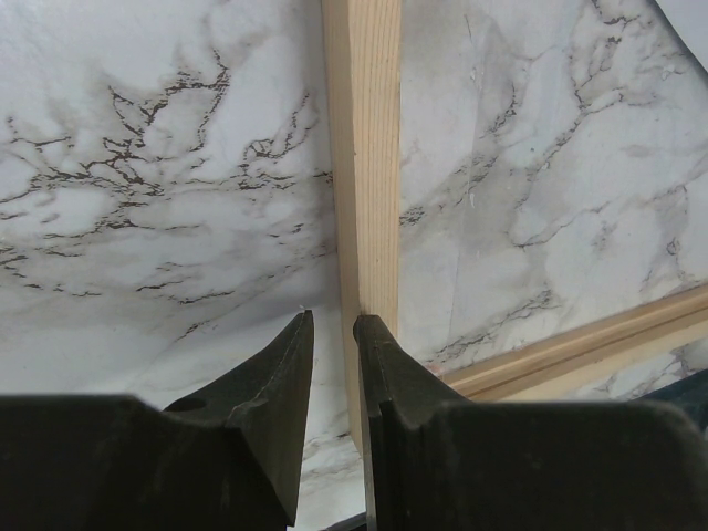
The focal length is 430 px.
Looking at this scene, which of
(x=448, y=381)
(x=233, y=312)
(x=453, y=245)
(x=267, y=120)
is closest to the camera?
(x=267, y=120)

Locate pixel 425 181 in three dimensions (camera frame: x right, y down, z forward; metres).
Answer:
(0.025, -0.033, 0.159)

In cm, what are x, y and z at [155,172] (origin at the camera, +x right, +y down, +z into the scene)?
(-5.8, -2.8, 12.3)

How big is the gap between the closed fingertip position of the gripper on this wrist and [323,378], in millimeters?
43

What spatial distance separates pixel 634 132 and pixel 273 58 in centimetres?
16.0

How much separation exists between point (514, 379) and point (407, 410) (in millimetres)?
181

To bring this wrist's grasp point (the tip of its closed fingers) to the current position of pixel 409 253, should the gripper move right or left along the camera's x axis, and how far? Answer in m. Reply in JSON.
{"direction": "right", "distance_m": 0.027}

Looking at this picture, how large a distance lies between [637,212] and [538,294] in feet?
0.214

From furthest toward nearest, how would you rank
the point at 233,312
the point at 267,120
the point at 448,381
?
the point at 448,381 > the point at 233,312 > the point at 267,120

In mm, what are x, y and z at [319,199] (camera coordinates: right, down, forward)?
(-13, -24, 146)

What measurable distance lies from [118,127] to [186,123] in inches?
0.68

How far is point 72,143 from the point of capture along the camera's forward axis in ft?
0.369

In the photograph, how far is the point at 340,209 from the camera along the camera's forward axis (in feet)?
0.478

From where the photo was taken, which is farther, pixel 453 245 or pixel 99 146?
pixel 453 245

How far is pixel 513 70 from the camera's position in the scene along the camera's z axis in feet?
0.500

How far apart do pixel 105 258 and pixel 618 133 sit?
0.205 metres

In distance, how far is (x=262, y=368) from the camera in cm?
9.3

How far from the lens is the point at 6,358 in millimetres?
130

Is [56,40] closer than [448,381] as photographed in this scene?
Yes

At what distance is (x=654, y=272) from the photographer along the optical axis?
0.243 meters

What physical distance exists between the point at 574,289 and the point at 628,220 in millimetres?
42

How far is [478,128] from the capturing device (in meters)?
0.158

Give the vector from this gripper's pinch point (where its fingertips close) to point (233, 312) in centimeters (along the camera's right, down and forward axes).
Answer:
(-3.7, -0.4, 0.4)

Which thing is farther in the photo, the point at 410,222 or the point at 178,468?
the point at 410,222

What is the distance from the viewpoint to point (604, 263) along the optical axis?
0.727ft

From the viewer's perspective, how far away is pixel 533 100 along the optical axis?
16.1 cm

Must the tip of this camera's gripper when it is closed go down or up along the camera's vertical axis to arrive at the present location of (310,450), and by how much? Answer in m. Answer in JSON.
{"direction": "down", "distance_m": 0.064}
